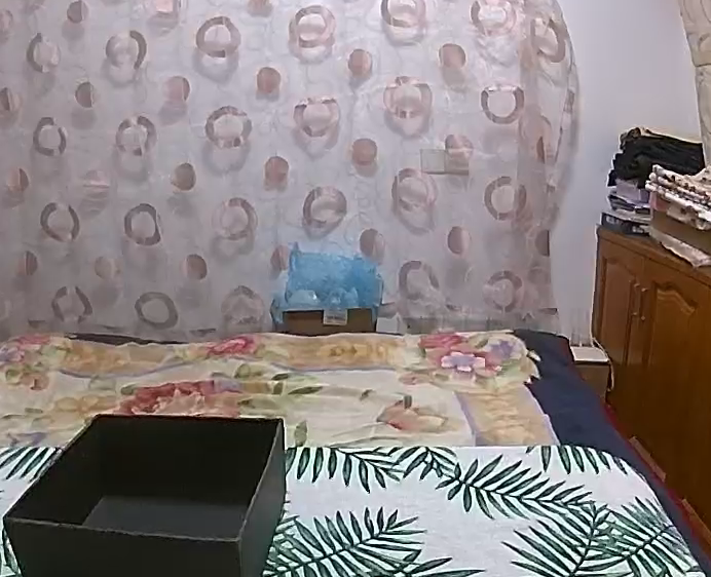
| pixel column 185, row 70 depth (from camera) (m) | 2.08 |
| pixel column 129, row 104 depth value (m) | 2.08 |
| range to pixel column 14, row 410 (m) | 1.17 |
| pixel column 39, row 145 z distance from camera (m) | 2.08 |
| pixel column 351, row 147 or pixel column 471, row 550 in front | pixel column 471, row 550 |
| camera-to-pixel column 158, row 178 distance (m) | 2.14 |
